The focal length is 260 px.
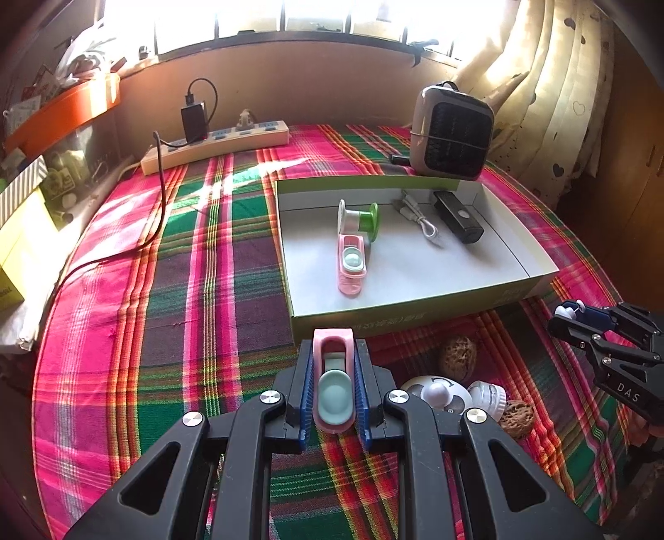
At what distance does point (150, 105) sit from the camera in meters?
0.340

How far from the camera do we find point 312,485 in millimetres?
101

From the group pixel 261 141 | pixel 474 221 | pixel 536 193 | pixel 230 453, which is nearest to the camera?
pixel 230 453

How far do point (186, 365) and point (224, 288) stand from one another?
64mm

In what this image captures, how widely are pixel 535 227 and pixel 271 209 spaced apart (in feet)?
1.185

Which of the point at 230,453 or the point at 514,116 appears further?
the point at 514,116

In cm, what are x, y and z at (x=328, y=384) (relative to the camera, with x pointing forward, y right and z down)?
(9.9, -0.1, 4.2)

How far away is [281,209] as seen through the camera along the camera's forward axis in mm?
236

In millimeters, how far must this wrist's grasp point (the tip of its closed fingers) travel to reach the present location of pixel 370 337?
38

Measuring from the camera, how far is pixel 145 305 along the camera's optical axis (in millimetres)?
161

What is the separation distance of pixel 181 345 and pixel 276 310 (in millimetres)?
71

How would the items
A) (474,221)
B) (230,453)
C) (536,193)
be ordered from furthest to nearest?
(536,193)
(474,221)
(230,453)

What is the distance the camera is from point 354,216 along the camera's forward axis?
19.6cm

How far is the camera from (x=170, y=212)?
0.237 m

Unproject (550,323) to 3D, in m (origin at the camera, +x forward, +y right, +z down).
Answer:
(0.167, 0.198, 0.038)

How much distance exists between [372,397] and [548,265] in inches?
8.90

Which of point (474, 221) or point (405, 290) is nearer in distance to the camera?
point (405, 290)

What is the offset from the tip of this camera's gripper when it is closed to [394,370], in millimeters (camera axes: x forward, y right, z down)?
(16, 38, 19)

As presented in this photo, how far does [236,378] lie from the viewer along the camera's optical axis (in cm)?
13.6

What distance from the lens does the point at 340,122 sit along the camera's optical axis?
19.61 inches

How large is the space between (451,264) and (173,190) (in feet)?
1.094

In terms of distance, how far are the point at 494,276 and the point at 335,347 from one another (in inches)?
6.97

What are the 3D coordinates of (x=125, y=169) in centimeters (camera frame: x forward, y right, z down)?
(31.9, -37.7, -20.6)

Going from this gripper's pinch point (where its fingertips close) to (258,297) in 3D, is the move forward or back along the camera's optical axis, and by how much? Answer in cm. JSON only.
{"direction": "forward", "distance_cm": 4.4}

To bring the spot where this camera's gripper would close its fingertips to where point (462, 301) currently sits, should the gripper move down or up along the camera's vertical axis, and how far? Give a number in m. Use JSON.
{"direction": "up", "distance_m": 0.022}

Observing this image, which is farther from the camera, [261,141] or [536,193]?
[536,193]

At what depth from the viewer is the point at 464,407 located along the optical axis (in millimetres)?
109
